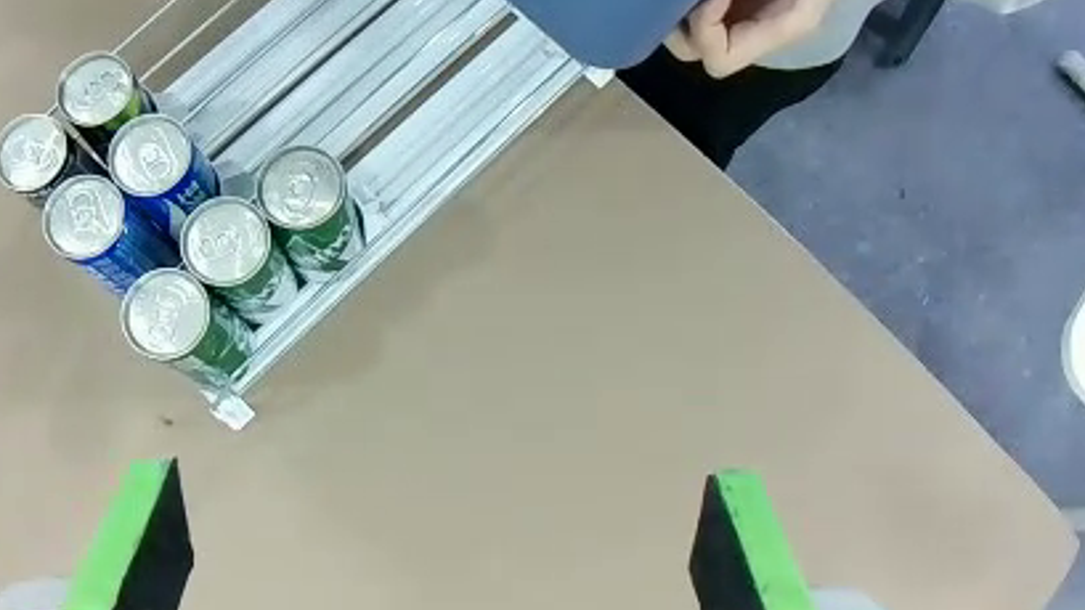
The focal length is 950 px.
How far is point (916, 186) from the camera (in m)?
1.61
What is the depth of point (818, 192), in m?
1.61
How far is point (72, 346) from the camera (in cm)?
65.5
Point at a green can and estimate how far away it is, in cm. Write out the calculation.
Location: (311, 213)
Opposite edges: (278, 227), (349, 191)
Size in pixels = √((349 − 278)² + (227 − 191)²) = 80 px
Actual size ≈ 4.5 cm
Depth = focal length × actual size / size in pixels = 950 × 4.5 / 80 = 53.4 cm
